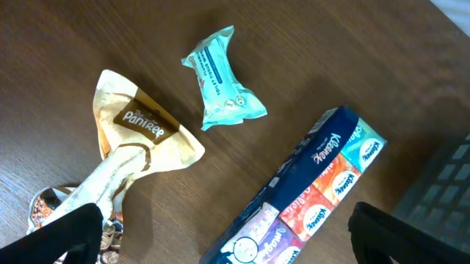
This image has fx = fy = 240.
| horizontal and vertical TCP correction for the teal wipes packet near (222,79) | Left: 0.014 meters and up: 0.004 meters |
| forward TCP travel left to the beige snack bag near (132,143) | 0.159 meters |
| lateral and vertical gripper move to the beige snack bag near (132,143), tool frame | Left: 0.113 meters and down: 0.054 meters |
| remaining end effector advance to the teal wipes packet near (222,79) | 0.210 meters |
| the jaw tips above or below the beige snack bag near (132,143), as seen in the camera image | Below |
